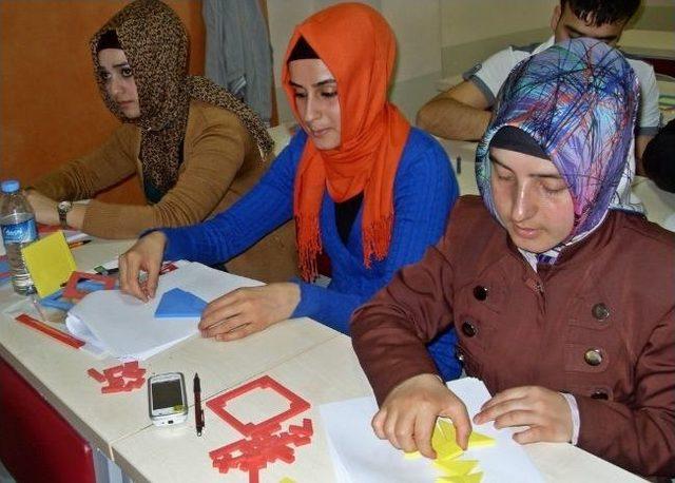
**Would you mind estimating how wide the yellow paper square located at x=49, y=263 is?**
around 0.3 ft

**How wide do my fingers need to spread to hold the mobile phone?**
around 0.2 ft

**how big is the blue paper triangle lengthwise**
around 0.3 ft

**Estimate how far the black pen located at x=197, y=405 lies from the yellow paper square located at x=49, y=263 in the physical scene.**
around 1.9 ft

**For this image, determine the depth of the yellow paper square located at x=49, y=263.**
around 6.9 ft

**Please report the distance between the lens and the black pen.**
around 5.6 ft

